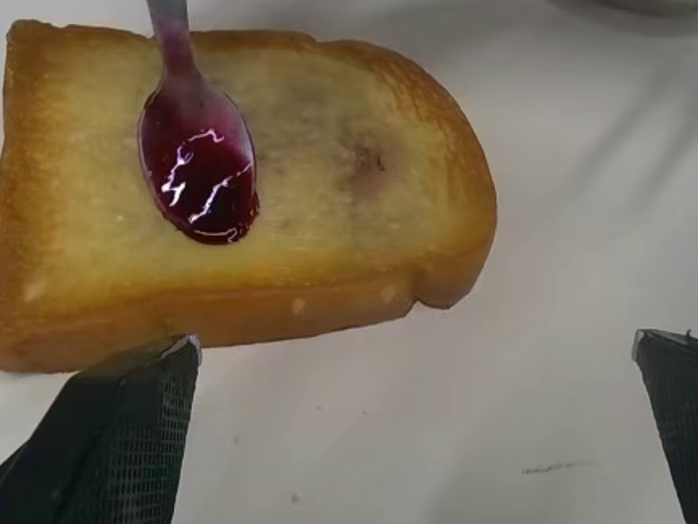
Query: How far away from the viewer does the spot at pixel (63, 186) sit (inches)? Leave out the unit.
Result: 6.5
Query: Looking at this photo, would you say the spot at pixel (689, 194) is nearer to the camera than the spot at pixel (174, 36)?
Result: No.
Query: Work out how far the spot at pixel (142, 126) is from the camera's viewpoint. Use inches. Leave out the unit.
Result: 6.9
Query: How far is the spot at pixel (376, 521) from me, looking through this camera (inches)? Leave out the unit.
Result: 5.6
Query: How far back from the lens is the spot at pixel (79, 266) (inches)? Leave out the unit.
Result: 5.9
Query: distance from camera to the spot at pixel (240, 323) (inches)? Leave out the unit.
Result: 6.3
